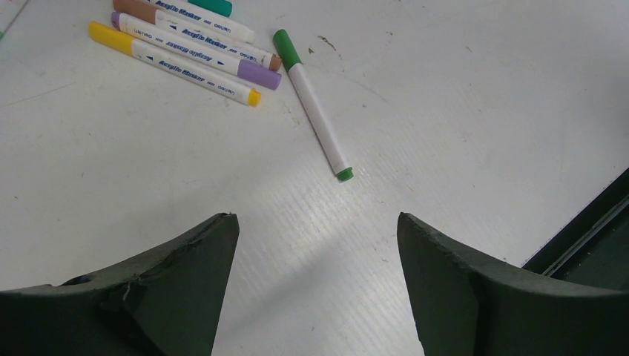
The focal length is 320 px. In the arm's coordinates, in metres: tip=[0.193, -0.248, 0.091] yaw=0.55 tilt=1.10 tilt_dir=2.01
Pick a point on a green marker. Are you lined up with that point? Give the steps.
Green marker: pixel (287, 52)
Spot straight below the gripper: (293, 229)
Offset right in the picture ≈ -0.009 m
Offset up in the picture ≈ 0.130 m
Picture right, in the arm's axes = (cos(yaw), sin(yaw)) = (cos(0.55), sin(0.55)) = (0.853, 0.523)
Picture up, in the arm's axes = (-sin(yaw), cos(yaw)) = (-0.523, 0.853)
Move = offset right · picture right + offset up · picture up = -0.009 · (0.853, 0.523) + 0.130 · (-0.523, 0.853) = (-0.076, 0.106) m
Goal = tip + move = (0.193, -0.248) + (-0.076, 0.106) = (0.117, -0.142) m
Length of the move = √((-0.076)² + 0.106²) = 0.130 m
Lined up (within 0.02 m)? 0.130 ≥ 0.02, so no
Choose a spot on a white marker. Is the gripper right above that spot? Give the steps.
White marker: pixel (116, 40)
Spot straight below the gripper: (293, 229)
Offset right in the picture ≈ -0.126 m
Offset up in the picture ≈ 0.125 m
Picture right, in the arm's axes = (cos(yaw), sin(yaw)) = (cos(0.55), sin(0.55)) = (0.853, 0.523)
Picture up, in the arm's axes = (-sin(yaw), cos(yaw)) = (-0.523, 0.853)
Move = offset right · picture right + offset up · picture up = -0.126 · (0.853, 0.523) + 0.125 · (-0.523, 0.853) = (-0.173, 0.041) m
Goal = tip + move = (0.193, -0.248) + (-0.173, 0.041) = (0.020, -0.207) m
Length of the move = √((-0.173)² + 0.041²) = 0.178 m
Lined up (within 0.02 m)? 0.178 ≥ 0.02, so no
